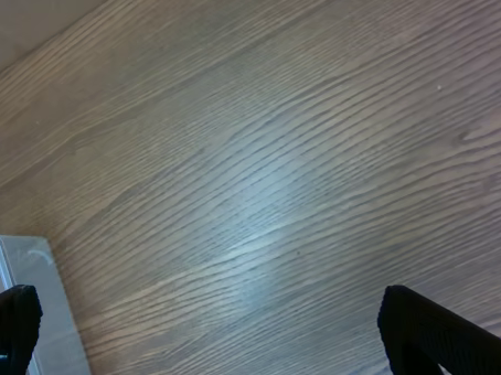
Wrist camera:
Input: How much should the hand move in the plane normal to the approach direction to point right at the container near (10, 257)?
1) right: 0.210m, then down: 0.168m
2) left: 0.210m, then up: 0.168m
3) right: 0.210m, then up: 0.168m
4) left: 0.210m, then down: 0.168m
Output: 4
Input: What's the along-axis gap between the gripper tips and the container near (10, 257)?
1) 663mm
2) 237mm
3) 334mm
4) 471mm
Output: 2
